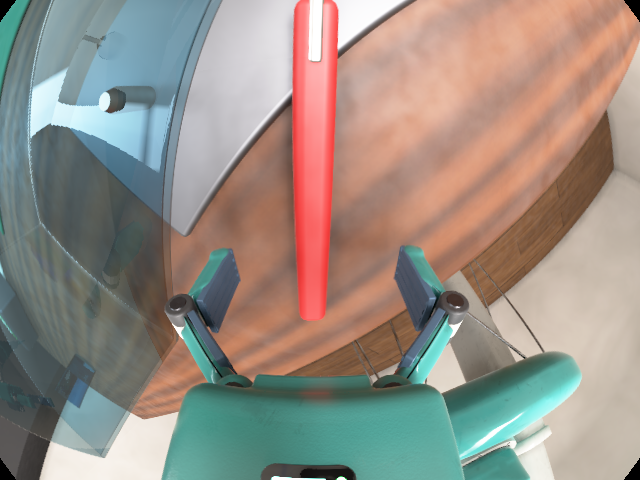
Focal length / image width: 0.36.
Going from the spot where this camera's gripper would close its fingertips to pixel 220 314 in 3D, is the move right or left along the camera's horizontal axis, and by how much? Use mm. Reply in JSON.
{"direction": "left", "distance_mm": 49}

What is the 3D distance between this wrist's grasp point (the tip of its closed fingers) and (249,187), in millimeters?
64

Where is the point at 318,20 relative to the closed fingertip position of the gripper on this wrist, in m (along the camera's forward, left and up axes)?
(-0.063, -0.002, 0.114)

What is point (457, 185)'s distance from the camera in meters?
0.139

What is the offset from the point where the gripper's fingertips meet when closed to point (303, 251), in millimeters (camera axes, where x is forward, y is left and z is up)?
(9, 8, 7)

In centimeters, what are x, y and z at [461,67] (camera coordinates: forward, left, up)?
(9.8, -8.8, 10.7)

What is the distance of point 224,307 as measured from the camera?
114 mm

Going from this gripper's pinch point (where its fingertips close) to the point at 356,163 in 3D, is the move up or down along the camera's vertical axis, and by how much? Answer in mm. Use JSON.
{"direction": "up", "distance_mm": 60}

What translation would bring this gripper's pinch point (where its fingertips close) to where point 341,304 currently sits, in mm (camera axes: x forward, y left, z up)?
(59, -21, -42)

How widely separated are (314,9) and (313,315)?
7.81 inches

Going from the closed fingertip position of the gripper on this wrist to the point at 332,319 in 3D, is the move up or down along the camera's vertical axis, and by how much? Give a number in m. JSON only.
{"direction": "down", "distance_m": 0.059}

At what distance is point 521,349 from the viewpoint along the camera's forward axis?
3.073 ft

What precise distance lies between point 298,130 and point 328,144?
1.7cm

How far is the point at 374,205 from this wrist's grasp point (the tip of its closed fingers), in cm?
5.4

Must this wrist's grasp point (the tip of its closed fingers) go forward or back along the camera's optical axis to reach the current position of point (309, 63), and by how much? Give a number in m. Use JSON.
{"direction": "back", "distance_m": 0.049}

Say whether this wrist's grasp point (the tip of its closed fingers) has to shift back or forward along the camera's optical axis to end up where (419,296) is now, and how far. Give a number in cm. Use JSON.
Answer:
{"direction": "back", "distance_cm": 3.4}

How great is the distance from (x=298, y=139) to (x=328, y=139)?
15 mm

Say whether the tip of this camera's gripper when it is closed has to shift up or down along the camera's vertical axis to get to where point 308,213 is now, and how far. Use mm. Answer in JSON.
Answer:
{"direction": "up", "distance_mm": 29}

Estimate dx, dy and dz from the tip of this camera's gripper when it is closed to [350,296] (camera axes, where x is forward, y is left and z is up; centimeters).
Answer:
(5.4, -2.8, -3.3)

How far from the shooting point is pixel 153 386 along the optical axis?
0.357 metres
